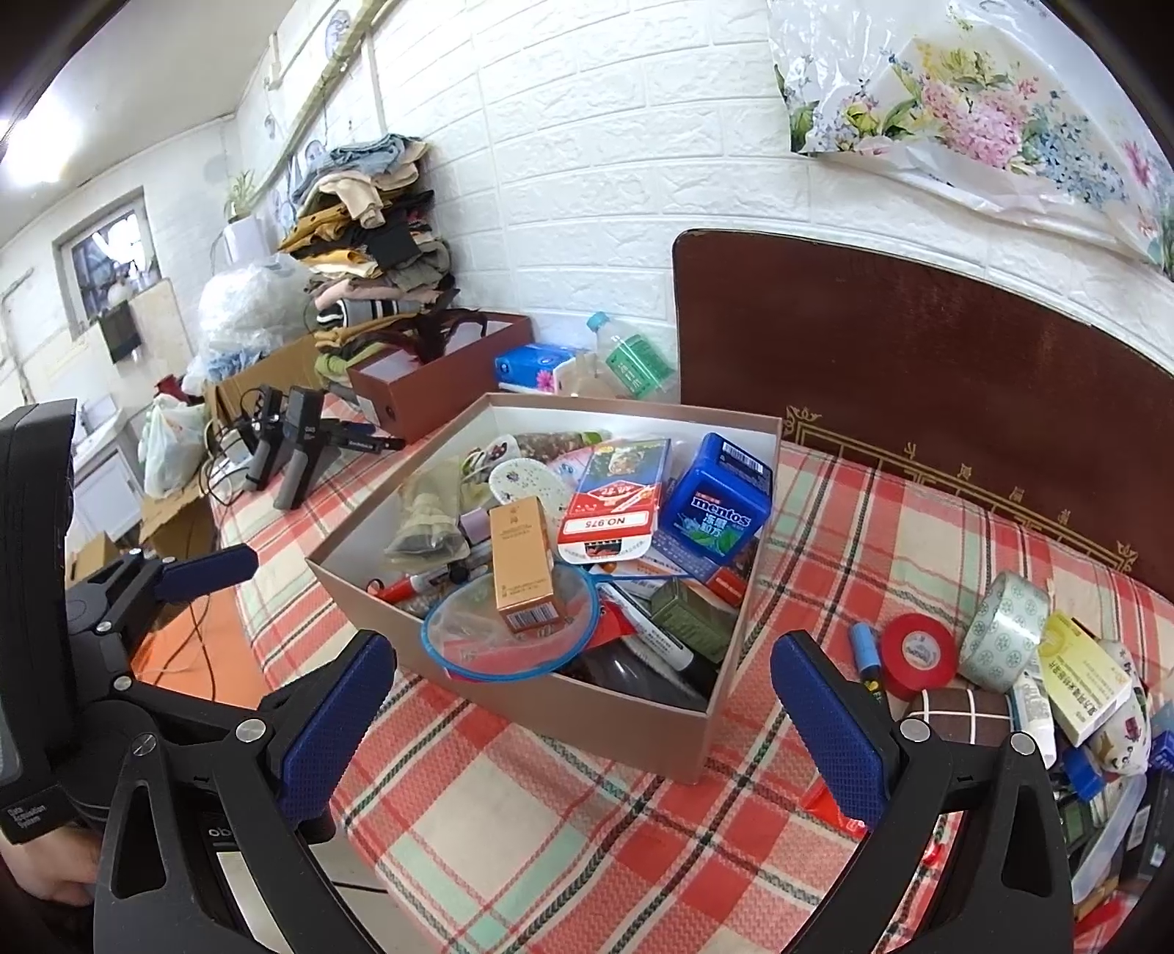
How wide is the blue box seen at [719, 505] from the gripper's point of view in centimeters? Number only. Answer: 5.5
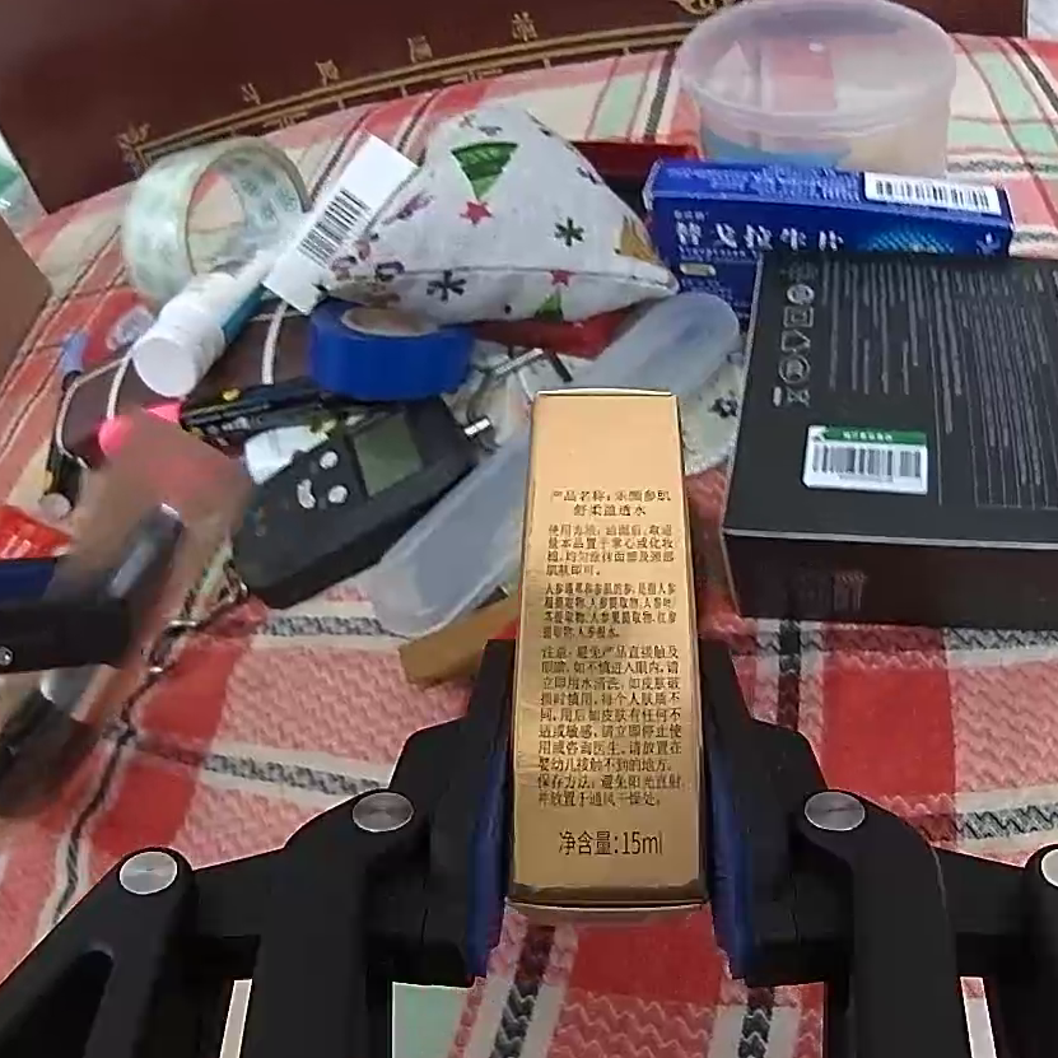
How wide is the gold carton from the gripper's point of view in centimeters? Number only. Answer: 2.3
